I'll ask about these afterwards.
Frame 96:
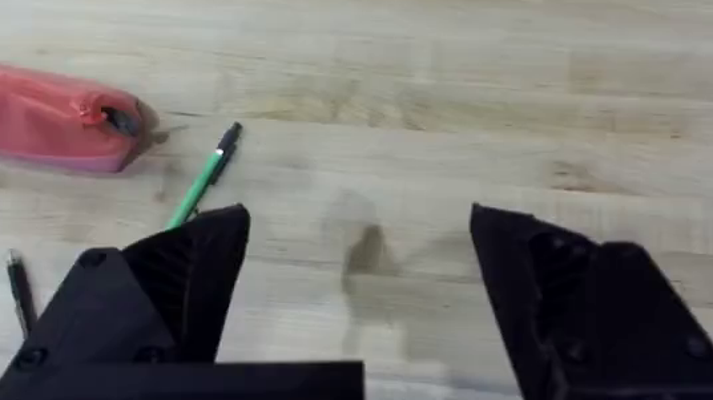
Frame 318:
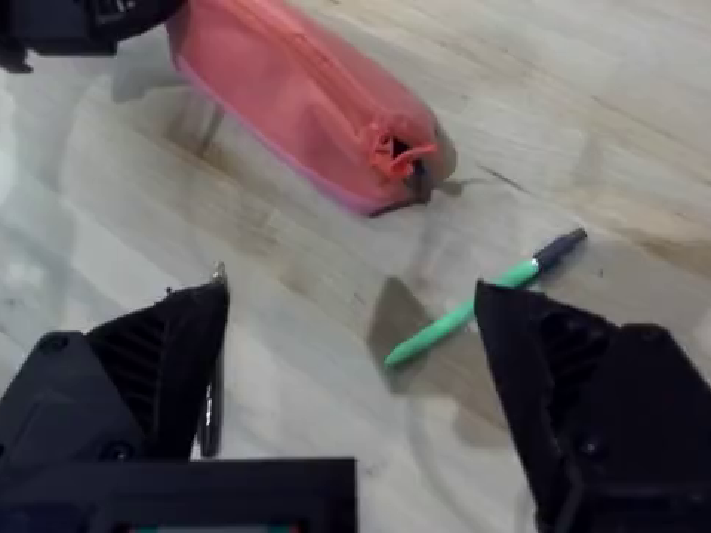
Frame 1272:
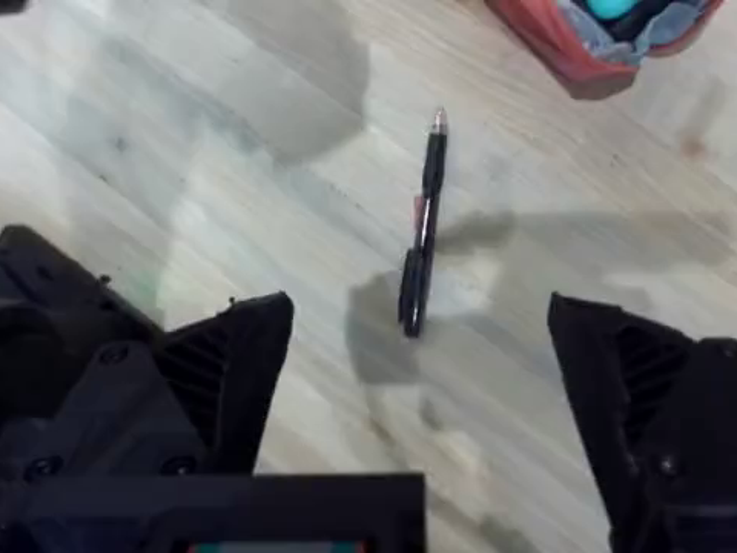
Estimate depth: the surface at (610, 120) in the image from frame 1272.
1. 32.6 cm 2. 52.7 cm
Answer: 1.
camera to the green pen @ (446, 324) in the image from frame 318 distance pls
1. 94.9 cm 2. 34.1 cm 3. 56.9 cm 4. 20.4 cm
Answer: 2.
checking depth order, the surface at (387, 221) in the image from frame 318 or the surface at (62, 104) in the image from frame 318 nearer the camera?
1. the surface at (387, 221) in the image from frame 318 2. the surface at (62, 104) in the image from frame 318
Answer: 1.
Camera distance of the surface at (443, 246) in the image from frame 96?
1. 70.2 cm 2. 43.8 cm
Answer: 2.
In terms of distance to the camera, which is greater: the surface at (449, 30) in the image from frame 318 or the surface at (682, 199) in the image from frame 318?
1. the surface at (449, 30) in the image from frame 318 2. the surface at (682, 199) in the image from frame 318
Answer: 1.
